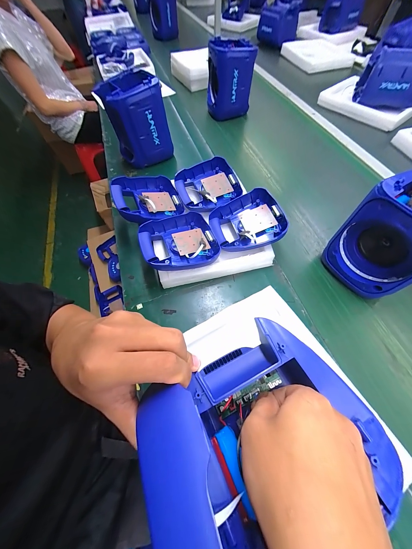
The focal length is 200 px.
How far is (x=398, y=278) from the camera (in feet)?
1.319

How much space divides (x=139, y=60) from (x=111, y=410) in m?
1.741

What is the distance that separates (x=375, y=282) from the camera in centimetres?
43.9

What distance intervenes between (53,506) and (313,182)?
1.166 m

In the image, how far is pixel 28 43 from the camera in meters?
1.031

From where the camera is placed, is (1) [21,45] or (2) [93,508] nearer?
(2) [93,508]

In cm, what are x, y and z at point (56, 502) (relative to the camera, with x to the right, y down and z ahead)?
(-17.2, 26.3, 22.9)

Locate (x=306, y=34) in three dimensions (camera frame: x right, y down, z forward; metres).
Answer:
(0.783, -1.866, 1.543)

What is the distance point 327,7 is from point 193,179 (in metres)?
1.996

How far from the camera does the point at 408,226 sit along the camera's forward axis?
1.099 feet

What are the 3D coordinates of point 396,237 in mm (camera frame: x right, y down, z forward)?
(381, -75, 397)

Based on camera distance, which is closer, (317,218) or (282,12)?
(317,218)

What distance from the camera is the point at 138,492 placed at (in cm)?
38.2

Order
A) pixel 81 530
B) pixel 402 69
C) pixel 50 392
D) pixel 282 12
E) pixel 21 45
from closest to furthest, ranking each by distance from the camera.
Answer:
1. pixel 50 392
2. pixel 81 530
3. pixel 402 69
4. pixel 21 45
5. pixel 282 12

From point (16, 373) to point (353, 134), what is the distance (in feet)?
4.403

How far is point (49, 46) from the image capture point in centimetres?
108.3

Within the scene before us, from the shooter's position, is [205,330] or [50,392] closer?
[50,392]

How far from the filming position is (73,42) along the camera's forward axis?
5.686ft

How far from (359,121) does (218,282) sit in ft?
3.404

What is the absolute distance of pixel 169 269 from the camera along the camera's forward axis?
45.2 centimetres

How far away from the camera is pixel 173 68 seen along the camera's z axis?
110.6 cm

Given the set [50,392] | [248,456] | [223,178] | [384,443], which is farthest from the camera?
[223,178]

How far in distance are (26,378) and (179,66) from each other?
1.404 meters
